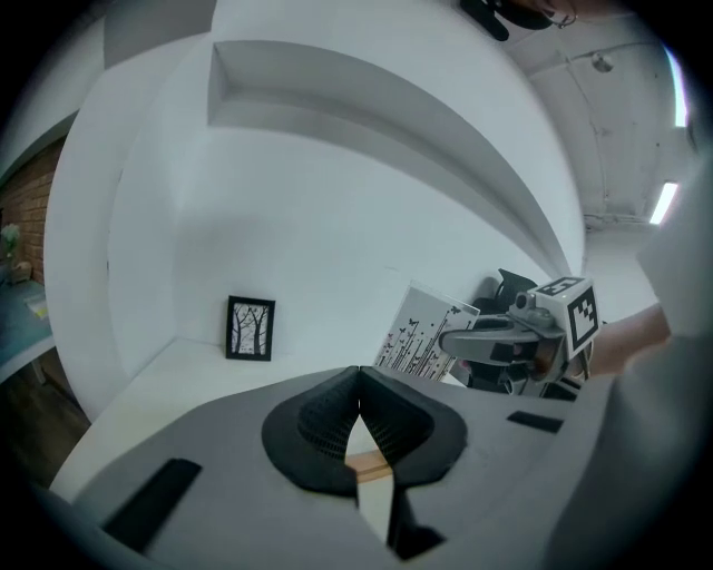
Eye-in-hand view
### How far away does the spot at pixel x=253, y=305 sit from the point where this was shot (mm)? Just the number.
360

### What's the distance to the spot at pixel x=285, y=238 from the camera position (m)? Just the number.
0.374

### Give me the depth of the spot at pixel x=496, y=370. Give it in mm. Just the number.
161

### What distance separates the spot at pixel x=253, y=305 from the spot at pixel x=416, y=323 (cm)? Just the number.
36.2

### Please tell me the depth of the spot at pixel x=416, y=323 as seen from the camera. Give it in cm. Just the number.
17.6

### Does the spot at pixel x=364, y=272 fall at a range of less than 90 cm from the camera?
Yes.

